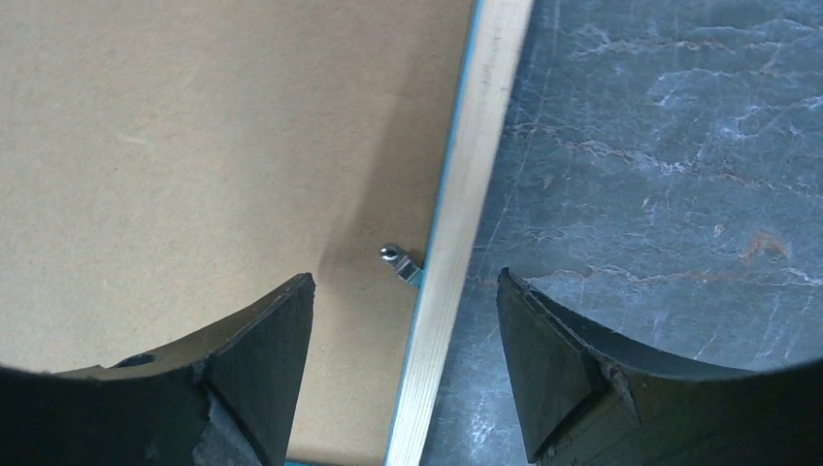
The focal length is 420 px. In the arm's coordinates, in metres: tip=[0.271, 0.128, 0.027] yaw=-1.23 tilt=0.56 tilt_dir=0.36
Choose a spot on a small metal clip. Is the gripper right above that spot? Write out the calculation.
Small metal clip: pixel (392, 252)
Going straight down, the gripper lands at: (405, 266)
Error right in the image ≈ -0.005 m
Error up in the image ≈ 0.006 m
Image right, in the arm's axes = (cos(yaw), sin(yaw)) = (cos(-1.23), sin(-1.23)) = (0.334, -0.942)
Image up, in the arm's axes = (-sin(yaw), cos(yaw)) = (0.942, 0.334)
Move = error right × image right + error up × image up = -0.005 × (0.334, -0.942) + 0.006 × (0.942, 0.334) = (0.004, 0.007) m
New position = tip + move = (0.271, 0.128) + (0.004, 0.007) = (0.275, 0.135) m
Distance to move = √(0.004² + 0.007²) = 0.008 m
Lined up (within 0.02 m)? 0.008 < 0.02, so yes
